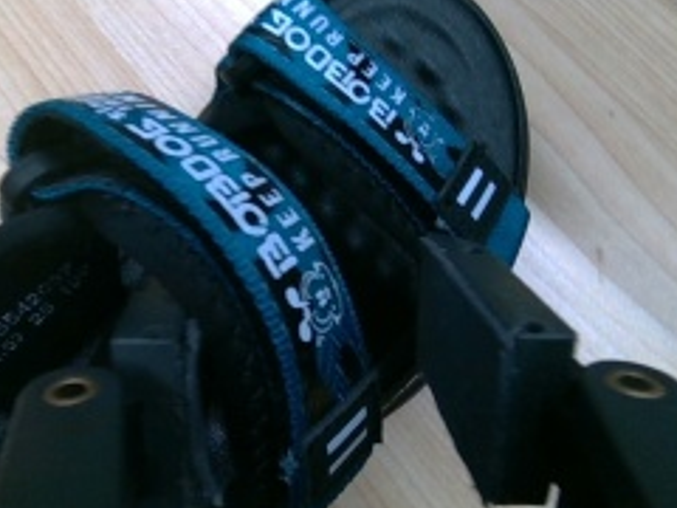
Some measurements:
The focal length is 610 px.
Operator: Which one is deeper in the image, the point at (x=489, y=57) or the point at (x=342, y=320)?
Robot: point at (x=489, y=57)
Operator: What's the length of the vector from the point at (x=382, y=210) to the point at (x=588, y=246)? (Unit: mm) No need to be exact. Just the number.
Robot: 100
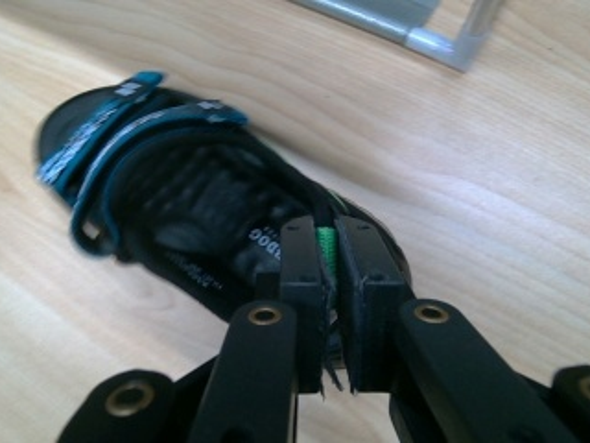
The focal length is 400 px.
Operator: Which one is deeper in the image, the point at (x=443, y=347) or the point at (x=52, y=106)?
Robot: point at (x=52, y=106)
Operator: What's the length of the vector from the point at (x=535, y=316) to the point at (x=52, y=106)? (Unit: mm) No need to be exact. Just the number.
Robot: 281
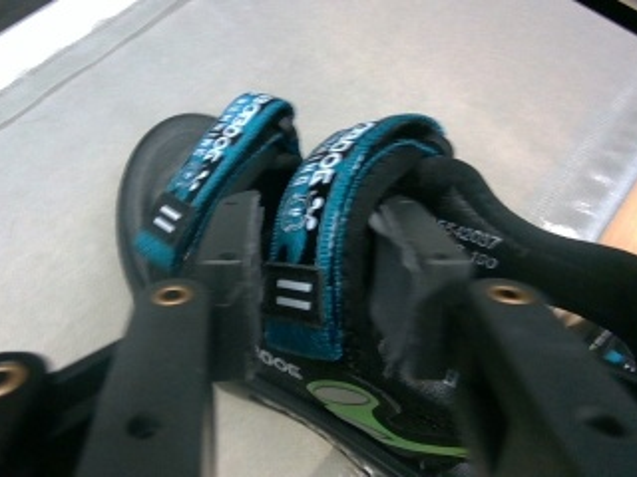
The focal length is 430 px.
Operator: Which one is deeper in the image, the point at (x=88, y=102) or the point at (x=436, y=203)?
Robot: point at (x=88, y=102)
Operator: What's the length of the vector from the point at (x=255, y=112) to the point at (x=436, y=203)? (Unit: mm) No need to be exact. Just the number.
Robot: 57
